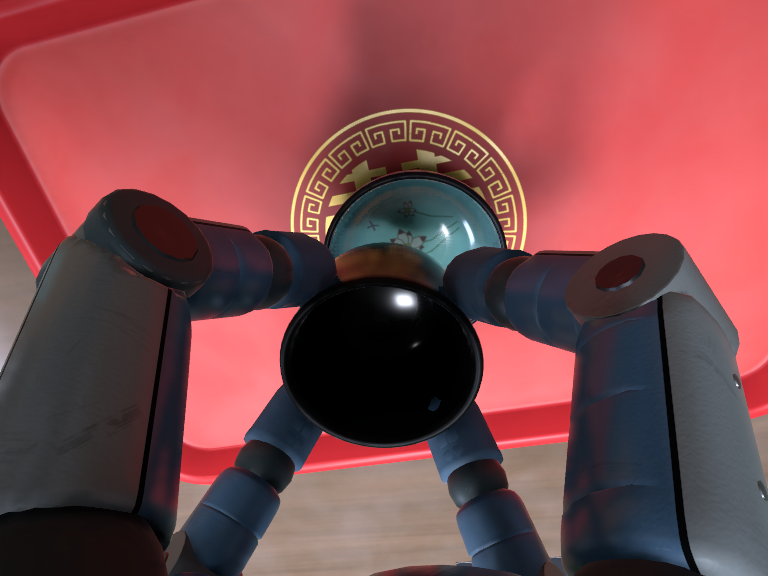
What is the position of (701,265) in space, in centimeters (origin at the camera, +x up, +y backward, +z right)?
(1.1, -23.6, 16.0)

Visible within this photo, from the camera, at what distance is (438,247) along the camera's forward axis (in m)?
0.231

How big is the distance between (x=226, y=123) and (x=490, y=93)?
0.397 ft

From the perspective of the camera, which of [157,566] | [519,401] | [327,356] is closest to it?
[157,566]

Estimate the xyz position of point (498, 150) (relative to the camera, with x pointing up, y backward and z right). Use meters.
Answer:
(0.064, -0.217, 0.053)

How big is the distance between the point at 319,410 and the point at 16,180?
195 mm

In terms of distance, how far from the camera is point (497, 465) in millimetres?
146

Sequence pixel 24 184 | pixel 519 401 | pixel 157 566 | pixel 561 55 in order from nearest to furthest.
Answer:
pixel 157 566 → pixel 561 55 → pixel 24 184 → pixel 519 401

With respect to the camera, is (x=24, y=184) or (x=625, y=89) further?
(x=24, y=184)

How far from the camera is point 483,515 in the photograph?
0.134 m

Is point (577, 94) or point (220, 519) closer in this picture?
point (220, 519)

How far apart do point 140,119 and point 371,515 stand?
0.285 m

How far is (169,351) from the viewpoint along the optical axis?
66 mm

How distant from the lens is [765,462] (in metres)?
0.293

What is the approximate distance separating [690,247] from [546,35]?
0.125 metres

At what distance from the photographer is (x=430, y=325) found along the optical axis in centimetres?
18.3

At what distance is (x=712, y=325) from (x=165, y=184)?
233 millimetres

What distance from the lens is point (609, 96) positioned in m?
0.205

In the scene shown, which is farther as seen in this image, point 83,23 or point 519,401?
point 519,401

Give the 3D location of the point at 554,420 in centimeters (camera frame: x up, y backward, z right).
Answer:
(-7.7, -27.1, 9.9)

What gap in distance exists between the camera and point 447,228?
0.226 metres

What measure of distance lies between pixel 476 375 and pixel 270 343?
0.519ft

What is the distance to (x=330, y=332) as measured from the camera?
0.595 feet
